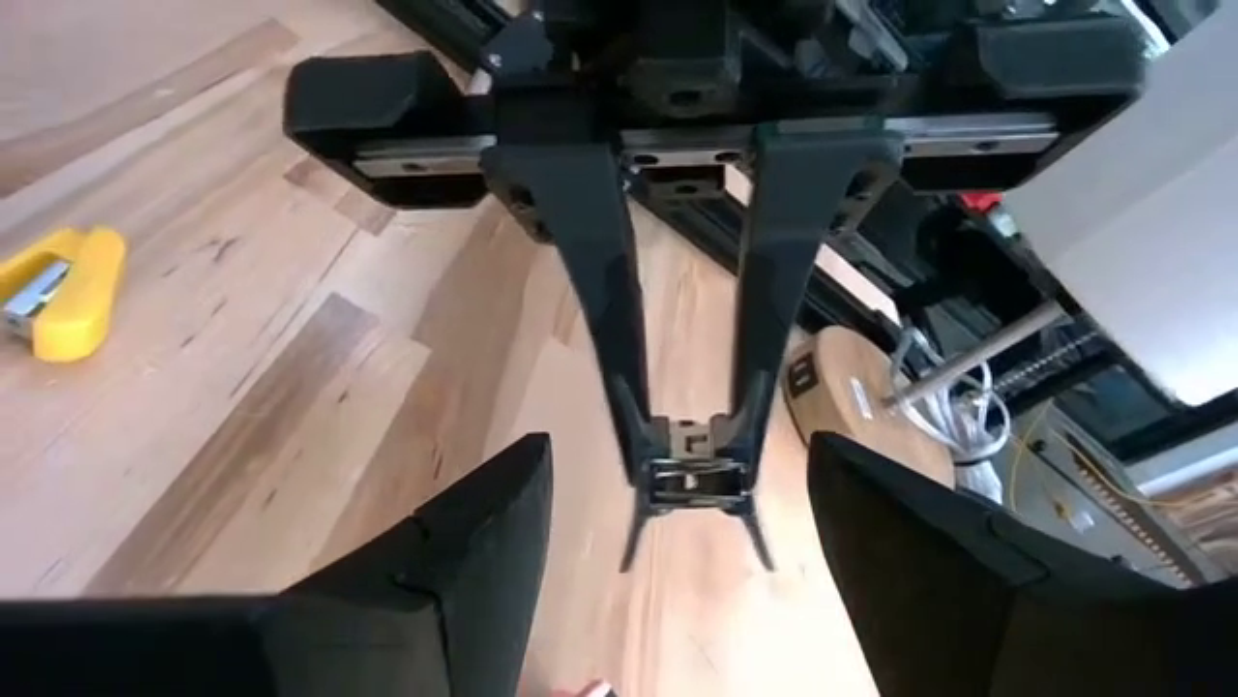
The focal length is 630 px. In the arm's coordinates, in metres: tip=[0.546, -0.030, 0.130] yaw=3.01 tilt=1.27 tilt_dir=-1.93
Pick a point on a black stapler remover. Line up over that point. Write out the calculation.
Black stapler remover: pixel (693, 465)
Spot straight below the gripper: (393, 684)
Error right in the image: about 0.020 m
Error up in the image: about 0.020 m
Image right, in the arm's axes = (cos(yaw), sin(yaw)) = (cos(3.01), sin(3.01)) = (-0.991, 0.131)
Image up, in the arm's axes = (-sin(yaw), cos(yaw)) = (-0.131, -0.991)
Move = error right * image right + error up * image up = 0.020 * (-0.991, 0.131) + 0.020 * (-0.131, -0.991) = (-0.022, -0.017) m
New position = tip + move = (0.546, -0.030) + (-0.022, -0.017) = (0.524, -0.047) m
Length of the move = sqrt((-0.022)^2 + (-0.017)^2) = 0.028 m
Lined up before the move (within 0.02 m)? 0.028 >= 0.02, so no
